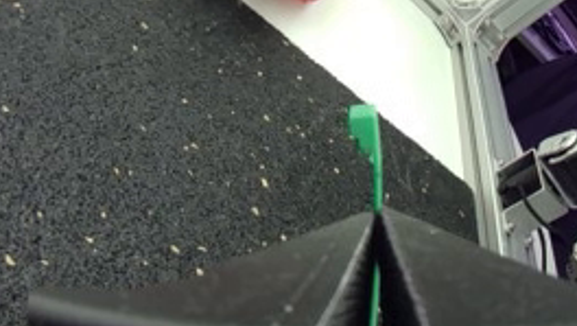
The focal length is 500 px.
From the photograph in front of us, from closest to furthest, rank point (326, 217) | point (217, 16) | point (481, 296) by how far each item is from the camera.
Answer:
point (481, 296) → point (326, 217) → point (217, 16)

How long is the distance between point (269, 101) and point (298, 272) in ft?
1.104

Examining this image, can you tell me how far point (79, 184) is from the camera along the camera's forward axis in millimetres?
256

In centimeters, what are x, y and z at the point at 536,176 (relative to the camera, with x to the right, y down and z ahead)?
(26.5, 2.0, 48.7)

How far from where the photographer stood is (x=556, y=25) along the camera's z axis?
1758 millimetres

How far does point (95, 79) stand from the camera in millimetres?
292

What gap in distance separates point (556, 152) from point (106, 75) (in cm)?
43.5

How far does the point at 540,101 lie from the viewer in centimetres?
102.5

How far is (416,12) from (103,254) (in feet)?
2.139

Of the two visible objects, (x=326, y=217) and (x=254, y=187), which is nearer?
(x=254, y=187)

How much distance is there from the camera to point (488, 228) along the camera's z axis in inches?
19.77

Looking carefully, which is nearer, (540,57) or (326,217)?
(326,217)

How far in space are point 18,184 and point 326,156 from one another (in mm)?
247

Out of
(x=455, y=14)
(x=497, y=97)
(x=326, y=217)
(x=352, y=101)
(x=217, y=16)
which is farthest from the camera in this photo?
(x=455, y=14)

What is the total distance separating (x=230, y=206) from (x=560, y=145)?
1.176 ft

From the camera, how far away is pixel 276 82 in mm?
412

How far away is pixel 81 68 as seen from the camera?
0.289m

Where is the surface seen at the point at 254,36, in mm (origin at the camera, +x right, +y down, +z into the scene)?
(-31, -109, 421)

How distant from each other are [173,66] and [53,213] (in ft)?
0.480

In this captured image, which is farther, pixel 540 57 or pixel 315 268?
pixel 540 57

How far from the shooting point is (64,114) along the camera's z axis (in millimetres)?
267

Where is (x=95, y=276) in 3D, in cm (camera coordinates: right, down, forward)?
(-10.0, 6.0, 23.8)

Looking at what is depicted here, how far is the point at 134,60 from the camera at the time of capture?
1.052ft
